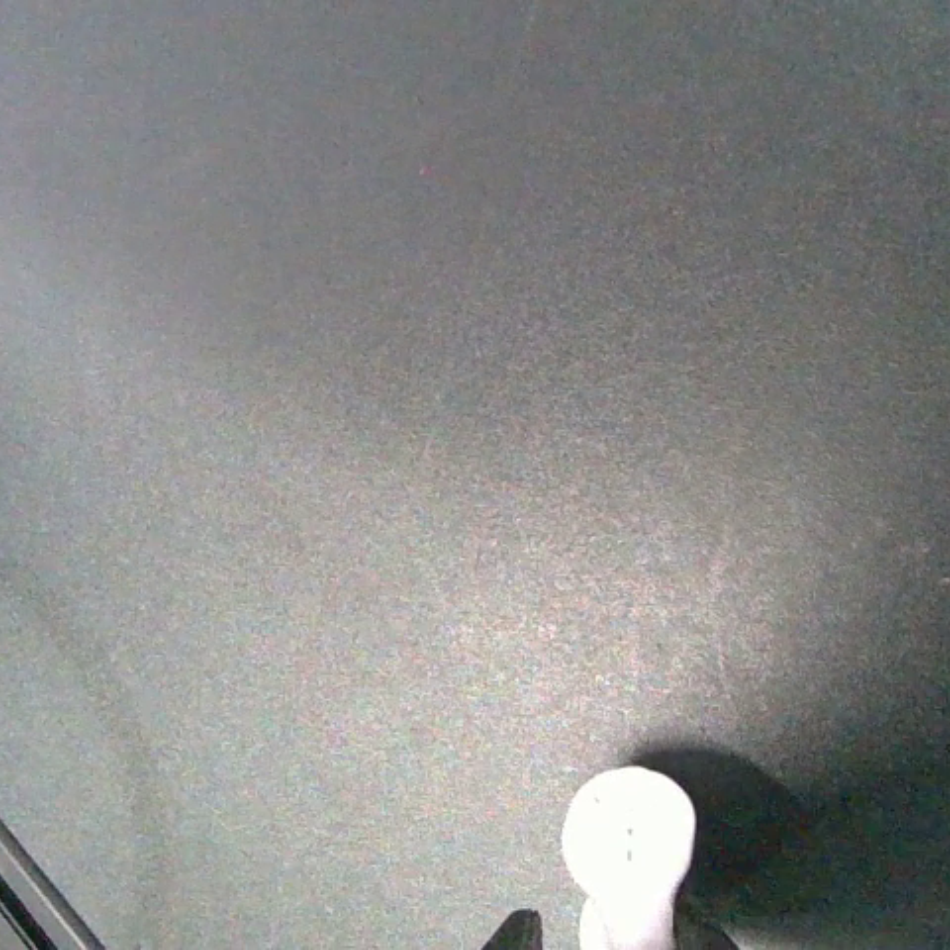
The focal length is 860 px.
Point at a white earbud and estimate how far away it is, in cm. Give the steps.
Location: (632, 820)
Edges: (565, 857), (689, 857)
Size in the image = 689 - 565 = 124 px
Actual size ≈ 1.5 cm
Depth = focal length * actual size / size in the image = 860 * 1.5 / 124 = 10.4 cm
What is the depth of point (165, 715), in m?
0.168
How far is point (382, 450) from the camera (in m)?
0.132
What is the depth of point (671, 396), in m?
0.108
